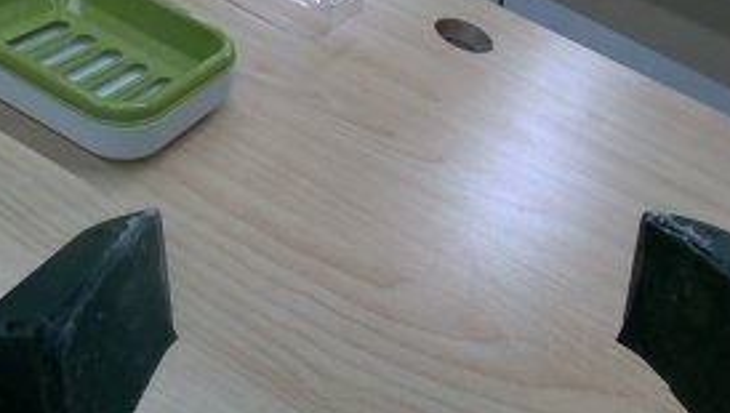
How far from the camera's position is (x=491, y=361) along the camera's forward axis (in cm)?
24.8

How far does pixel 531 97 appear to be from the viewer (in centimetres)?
42.0

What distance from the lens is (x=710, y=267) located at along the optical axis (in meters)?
0.079

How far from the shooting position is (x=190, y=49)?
31.0 centimetres

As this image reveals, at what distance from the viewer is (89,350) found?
0.070m

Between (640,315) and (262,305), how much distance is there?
16.9 cm

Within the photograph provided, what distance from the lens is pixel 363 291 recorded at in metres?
0.256

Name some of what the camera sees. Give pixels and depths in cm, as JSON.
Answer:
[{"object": "slotted dish", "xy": [67, 46], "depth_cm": 30.3}]

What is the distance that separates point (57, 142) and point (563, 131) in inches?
12.12

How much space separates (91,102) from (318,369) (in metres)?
0.144

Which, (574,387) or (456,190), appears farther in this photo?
(456,190)

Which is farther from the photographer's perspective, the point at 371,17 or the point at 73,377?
the point at 371,17

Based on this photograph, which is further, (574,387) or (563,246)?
(563,246)

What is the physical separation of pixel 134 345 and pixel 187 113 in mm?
207

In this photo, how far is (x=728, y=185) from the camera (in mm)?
406

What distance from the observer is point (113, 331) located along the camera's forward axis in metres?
0.077

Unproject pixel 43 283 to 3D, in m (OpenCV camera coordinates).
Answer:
(-0.040, 0.010, 0.071)

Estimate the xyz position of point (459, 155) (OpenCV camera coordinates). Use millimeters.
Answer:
(56, -30, 346)
